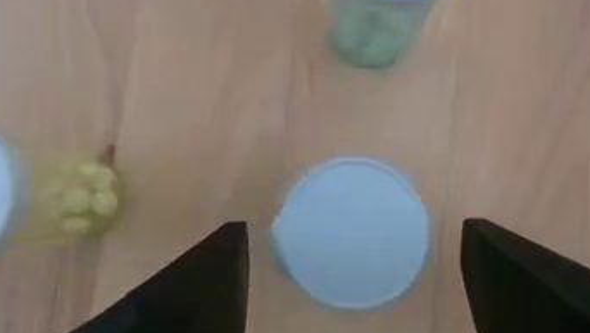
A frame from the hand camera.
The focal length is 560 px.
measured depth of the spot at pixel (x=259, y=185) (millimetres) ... 156
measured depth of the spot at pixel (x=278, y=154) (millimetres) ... 156
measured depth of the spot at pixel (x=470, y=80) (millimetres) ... 155
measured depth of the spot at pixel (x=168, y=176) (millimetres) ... 157
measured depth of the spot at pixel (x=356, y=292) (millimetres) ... 91
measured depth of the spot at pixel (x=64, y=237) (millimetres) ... 153
